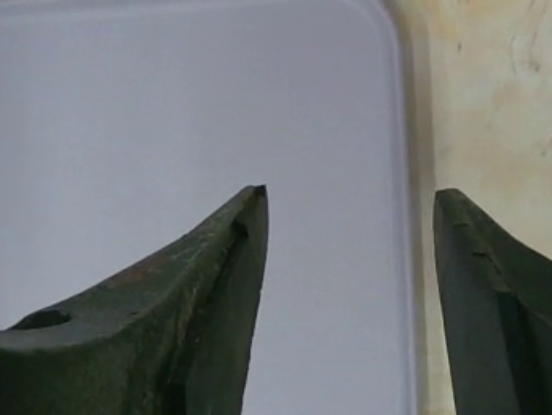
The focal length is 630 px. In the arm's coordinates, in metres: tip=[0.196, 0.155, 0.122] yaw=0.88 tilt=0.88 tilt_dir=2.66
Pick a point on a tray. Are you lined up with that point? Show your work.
Tray: at (45, 138)
Spot straight below the gripper: (417, 165)
Error right in the picture ≈ -0.175 m
Error up in the picture ≈ 0.009 m
Picture right, in the arm's axes = (cos(yaw), sin(yaw)) = (cos(0.88), sin(0.88)) = (0.637, 0.771)
Picture up, in the arm's axes = (-sin(yaw), cos(yaw)) = (-0.771, 0.637)
Move = error right × picture right + error up × picture up = -0.175 × (0.637, 0.771) + 0.009 × (-0.771, 0.637) = (-0.118, -0.129) m
New position = tip + move = (0.196, 0.155) + (-0.118, -0.129) = (0.078, 0.026) m
Length of the move = √((-0.118)² + (-0.129)²) = 0.175 m
Lined up (within 0.02 m)? 0.175 ≥ 0.02, so no
